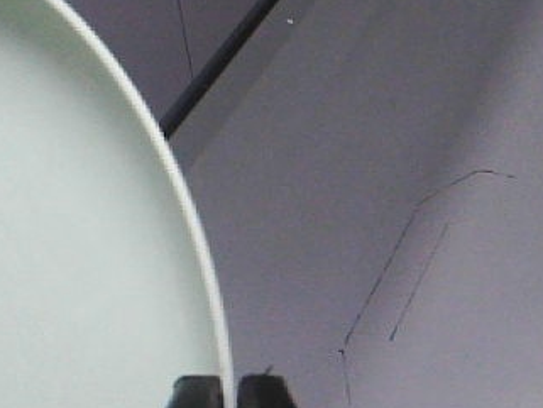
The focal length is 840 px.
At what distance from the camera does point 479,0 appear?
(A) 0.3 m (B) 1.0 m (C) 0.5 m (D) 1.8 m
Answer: (D)
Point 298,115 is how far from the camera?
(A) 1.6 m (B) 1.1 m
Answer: (A)
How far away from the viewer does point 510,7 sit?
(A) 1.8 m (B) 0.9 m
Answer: (A)
